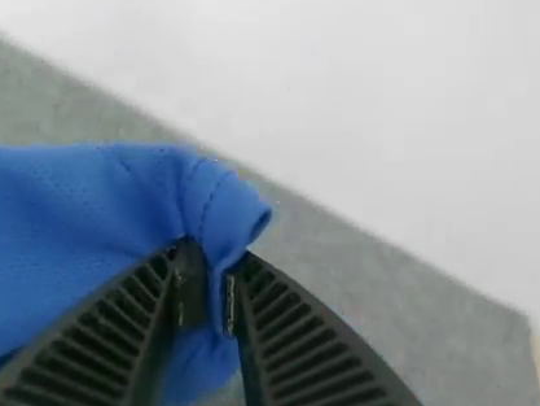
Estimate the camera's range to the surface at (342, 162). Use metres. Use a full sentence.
The camera is separated from the surface at (342, 162) by 0.610 m.
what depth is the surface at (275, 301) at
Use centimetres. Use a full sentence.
The camera is separated from the surface at (275, 301) by 11.1 cm.
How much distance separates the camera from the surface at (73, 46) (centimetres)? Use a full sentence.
Relative to the camera, the surface at (73, 46) sits at a depth of 55.7 cm.
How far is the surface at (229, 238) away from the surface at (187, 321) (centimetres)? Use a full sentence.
Going straight from the surface at (229, 238) to the surface at (187, 321) covers 2.0 cm.
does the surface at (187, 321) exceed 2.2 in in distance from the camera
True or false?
True
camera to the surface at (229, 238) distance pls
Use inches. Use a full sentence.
From where the picture was taken, the surface at (229, 238) is about 5.1 in away.
